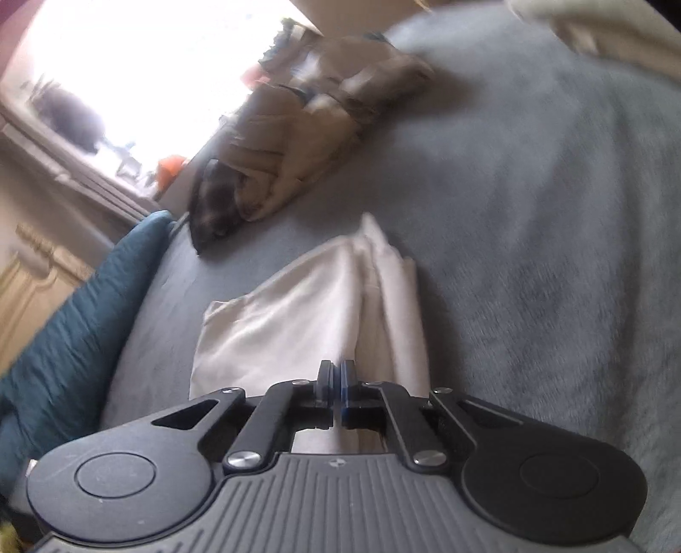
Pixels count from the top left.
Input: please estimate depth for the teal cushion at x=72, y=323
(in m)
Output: Roughly 0.729 m
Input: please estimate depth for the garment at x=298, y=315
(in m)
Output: Roughly 0.237 m
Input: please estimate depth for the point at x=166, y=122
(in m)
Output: Roughly 1.861 m
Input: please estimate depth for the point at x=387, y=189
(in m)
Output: Roughly 0.294 m
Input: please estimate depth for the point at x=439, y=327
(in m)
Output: Roughly 0.182 m
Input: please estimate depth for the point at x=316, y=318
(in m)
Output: Roughly 0.220 m
